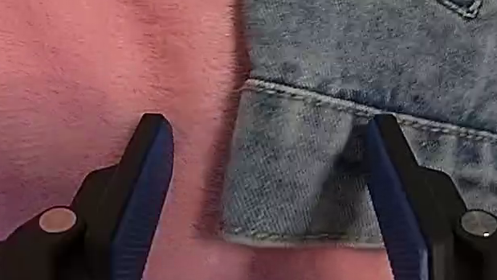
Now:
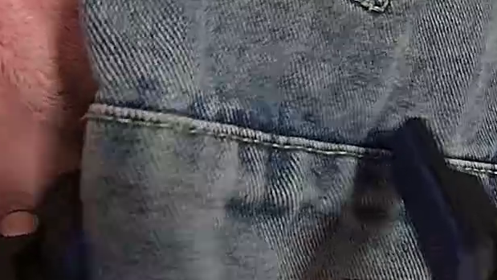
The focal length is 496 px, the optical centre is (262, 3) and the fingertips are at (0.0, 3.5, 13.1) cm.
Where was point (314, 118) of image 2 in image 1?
[421, 100]
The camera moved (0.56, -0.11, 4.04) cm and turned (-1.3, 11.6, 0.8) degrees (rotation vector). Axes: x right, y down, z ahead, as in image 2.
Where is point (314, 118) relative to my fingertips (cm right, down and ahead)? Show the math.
Match in image 1: (421, 100)
Lens distortion: too large to triangulate
Estimated depth ≈ 11.0 cm
Right of the camera = (x − centre x) × depth / focal length = (314 − 262) × 11.0 / 496 = 1.2 cm
Down from the camera = (y − centre y) × depth / focal length = (118 − 3) × 11.0 / 496 = 2.6 cm
From the fingertips = (right, down, depth) − fingertips = (1.2, 2.6, 11.0) − (0.0, 3.5, 13.1) = (1.2, -0.9, -2.1) cm
Between the fingers? maybe
